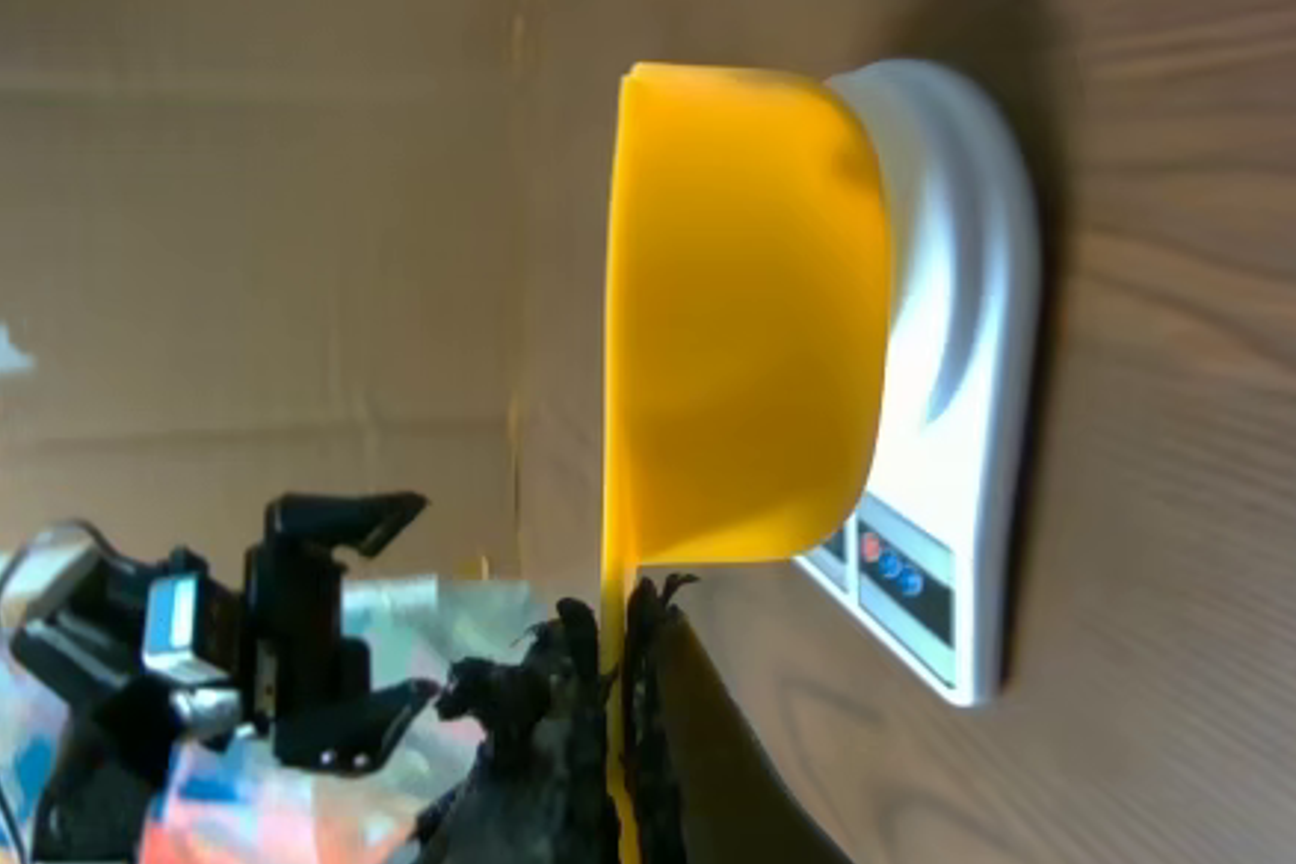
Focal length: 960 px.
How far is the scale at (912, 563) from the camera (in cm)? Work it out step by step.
Physical size ≈ 21.5 cm
Opposite edges: (904, 660), (941, 70)
Apparent size = √((941 − 904)² + (660 − 70)²) = 591 px
Depth = focal length × physical size / apparent size = 960 × 21.5 / 591 = 34.9 cm
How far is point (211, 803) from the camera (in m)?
1.194
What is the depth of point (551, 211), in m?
0.960
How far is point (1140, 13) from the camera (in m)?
0.266
